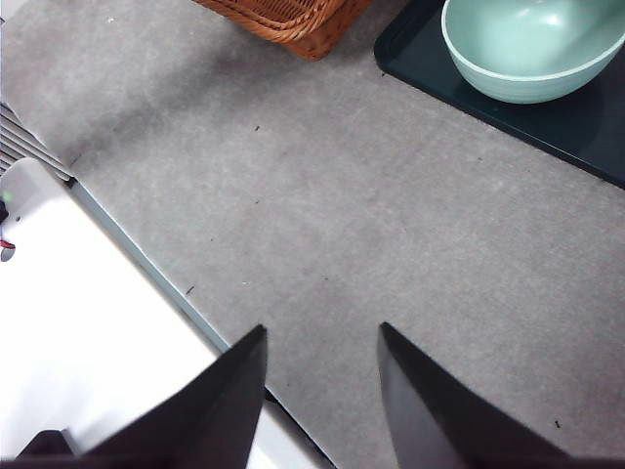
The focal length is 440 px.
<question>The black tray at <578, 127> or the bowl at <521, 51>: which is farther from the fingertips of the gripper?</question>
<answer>The bowl.</answer>
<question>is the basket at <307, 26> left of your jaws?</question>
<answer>Yes.</answer>
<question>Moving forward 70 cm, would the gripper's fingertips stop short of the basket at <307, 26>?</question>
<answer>No.</answer>
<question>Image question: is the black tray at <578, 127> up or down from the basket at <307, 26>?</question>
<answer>Down.</answer>
